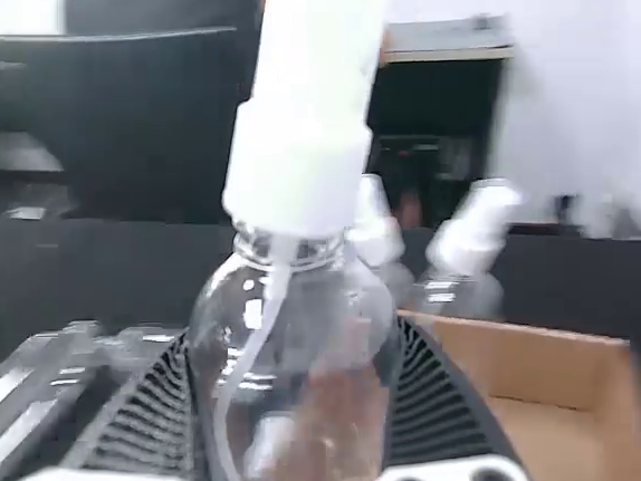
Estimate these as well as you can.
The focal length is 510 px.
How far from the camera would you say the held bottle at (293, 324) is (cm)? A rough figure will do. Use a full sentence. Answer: In this image, the depth of the held bottle at (293, 324) is roughly 10 cm.
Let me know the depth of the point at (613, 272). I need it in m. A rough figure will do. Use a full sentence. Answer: From the viewpoint of this photo, the point at (613, 272) is 0.38 m away.
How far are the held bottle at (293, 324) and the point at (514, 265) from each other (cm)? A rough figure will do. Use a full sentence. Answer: The segment joining the held bottle at (293, 324) and the point at (514, 265) has a length of 34 cm.
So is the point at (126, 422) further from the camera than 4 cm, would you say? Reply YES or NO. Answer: YES
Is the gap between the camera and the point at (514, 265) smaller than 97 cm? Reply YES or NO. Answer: YES
